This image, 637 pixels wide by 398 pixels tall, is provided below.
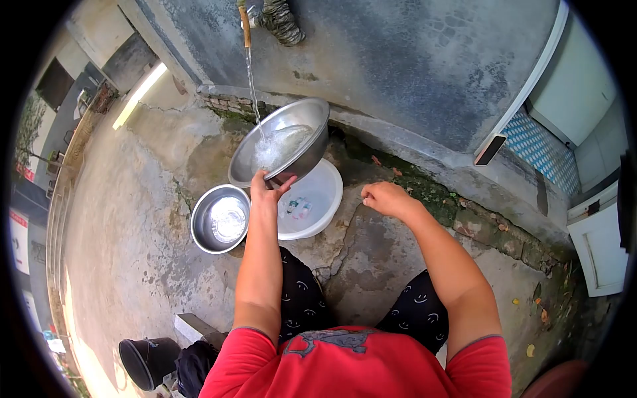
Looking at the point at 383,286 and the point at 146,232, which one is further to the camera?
the point at 146,232

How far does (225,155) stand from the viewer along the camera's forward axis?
45.52 inches

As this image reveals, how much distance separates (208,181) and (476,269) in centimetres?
131.5

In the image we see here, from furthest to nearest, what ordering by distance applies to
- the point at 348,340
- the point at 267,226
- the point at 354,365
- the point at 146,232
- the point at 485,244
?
1. the point at 146,232
2. the point at 485,244
3. the point at 267,226
4. the point at 348,340
5. the point at 354,365

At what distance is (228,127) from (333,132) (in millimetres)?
746

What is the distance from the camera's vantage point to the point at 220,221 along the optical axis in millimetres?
1002

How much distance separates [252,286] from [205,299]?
0.818 meters

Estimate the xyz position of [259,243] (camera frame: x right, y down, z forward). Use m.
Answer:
(-0.124, 0.083, 0.383)

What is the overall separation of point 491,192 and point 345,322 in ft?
2.708

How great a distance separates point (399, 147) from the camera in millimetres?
782

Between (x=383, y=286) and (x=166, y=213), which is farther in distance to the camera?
(x=166, y=213)

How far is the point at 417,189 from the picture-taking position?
2.769 feet

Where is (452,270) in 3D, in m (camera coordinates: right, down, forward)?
(0.219, 0.117, 0.283)

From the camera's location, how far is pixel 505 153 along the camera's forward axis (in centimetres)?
61.5

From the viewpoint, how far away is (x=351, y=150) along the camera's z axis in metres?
0.940

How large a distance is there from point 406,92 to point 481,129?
11.46 inches

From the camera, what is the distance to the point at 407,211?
1.212 ft

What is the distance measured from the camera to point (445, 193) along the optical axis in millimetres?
814

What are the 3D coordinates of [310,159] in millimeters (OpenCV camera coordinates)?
(-34, -113, 554)

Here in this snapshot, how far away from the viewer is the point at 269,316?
1.033ft

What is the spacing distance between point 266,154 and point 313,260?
478mm

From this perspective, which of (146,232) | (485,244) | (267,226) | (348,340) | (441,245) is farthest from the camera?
(146,232)
